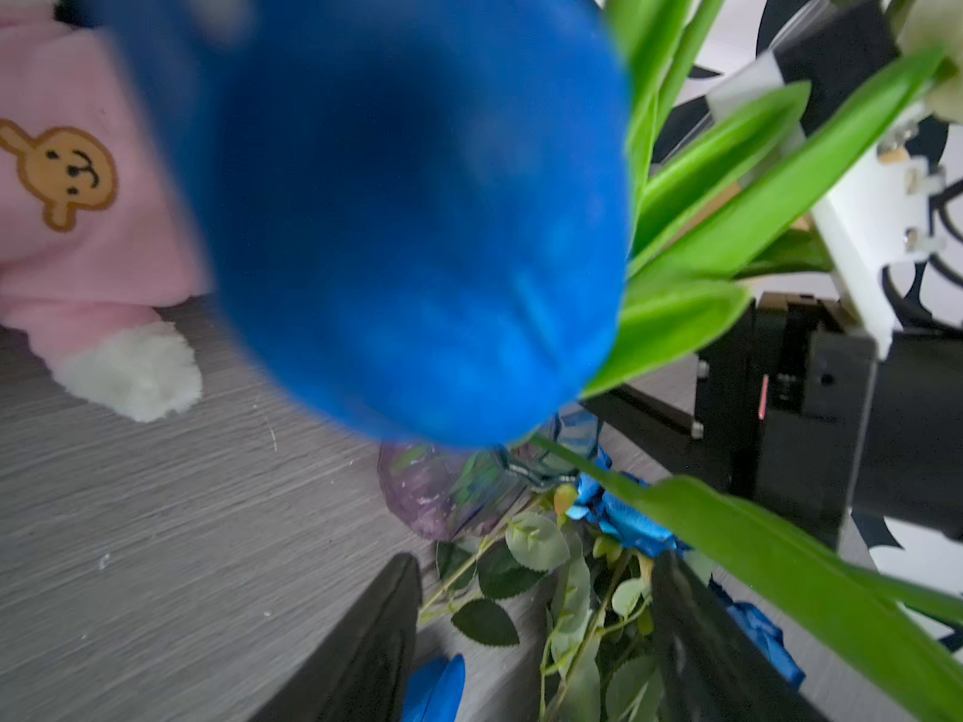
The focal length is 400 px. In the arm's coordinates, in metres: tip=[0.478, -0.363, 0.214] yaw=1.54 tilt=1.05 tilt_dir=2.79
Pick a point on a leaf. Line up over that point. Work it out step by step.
Leaf: pixel (483, 620)
Spot straight below the gripper: (375, 581)
Offset right in the picture ≈ 0.065 m
Offset up in the picture ≈ -0.020 m
Picture right, in the arm's axes = (cos(yaw), sin(yaw)) = (cos(1.54), sin(1.54)) = (0.031, 1.000)
Picture up, in the arm's axes = (-sin(yaw), cos(yaw)) = (-1.000, 0.031)
Move = offset right × picture right + offset up × picture up = 0.065 × (0.031, 1.000) + (-0.020) × (-1.000, 0.031) = (0.022, 0.064) m
Goal = tip + move = (0.478, -0.363) + (0.022, 0.064) = (0.500, -0.299) m
Length of the move = √(0.022² + 0.064²) = 0.068 m
Lined up before the move (within 0.02 m)? 0.068 ≥ 0.02, so no
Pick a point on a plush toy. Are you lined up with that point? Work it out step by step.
Plush toy: pixel (66, 244)
Spot straight below the gripper: (375, 581)
Offset right in the picture ≈ -0.163 m
Offset up in the picture ≈ 0.120 m
Picture right, in the arm's axes = (cos(yaw), sin(yaw)) = (cos(1.54), sin(1.54)) = (0.031, 1.000)
Picture up, in the arm's axes = (-sin(yaw), cos(yaw)) = (-1.000, 0.031)
Move = offset right × picture right + offset up × picture up = -0.163 × (0.031, 1.000) + 0.120 × (-1.000, 0.031) = (-0.125, -0.159) m
Goal = tip + move = (0.478, -0.363) + (-0.125, -0.159) = (0.353, -0.522) m
Length of the move = √((-0.125)² + (-0.159)²) = 0.202 m
Lined up (within 0.02 m)? 0.202 ≥ 0.02, so no
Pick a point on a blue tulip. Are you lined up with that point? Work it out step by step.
Blue tulip: pixel (435, 688)
Spot straight below the gripper: (375, 581)
Offset right in the picture ≈ 0.035 m
Offset up in the picture ≈ -0.048 m
Picture right, in the arm's axes = (cos(yaw), sin(yaw)) = (cos(1.54), sin(1.54)) = (0.031, 1.000)
Picture up, in the arm's axes = (-sin(yaw), cos(yaw)) = (-1.000, 0.031)
Move = offset right × picture right + offset up × picture up = 0.035 × (0.031, 1.000) + (-0.048) × (-1.000, 0.031) = (0.049, 0.034) m
Goal = tip + move = (0.478, -0.363) + (0.049, 0.034) = (0.527, -0.329) m
Length of the move = √(0.049² + 0.034²) = 0.060 m
Lined up (within 0.02 m)? 0.060 ≥ 0.02, so no
